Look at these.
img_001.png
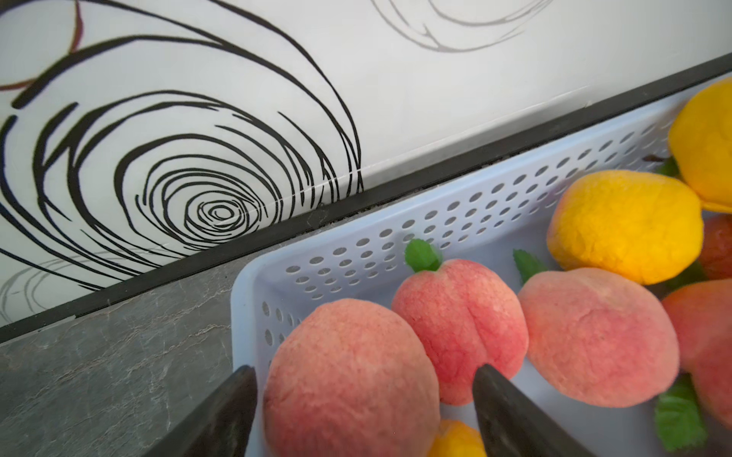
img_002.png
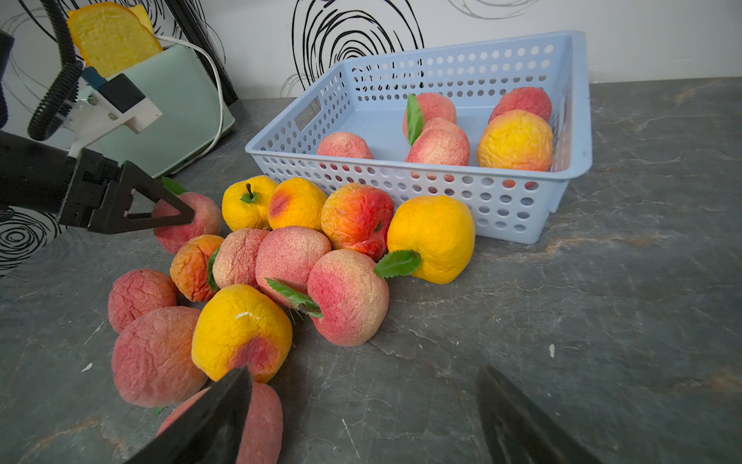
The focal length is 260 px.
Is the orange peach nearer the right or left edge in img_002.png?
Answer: Left.
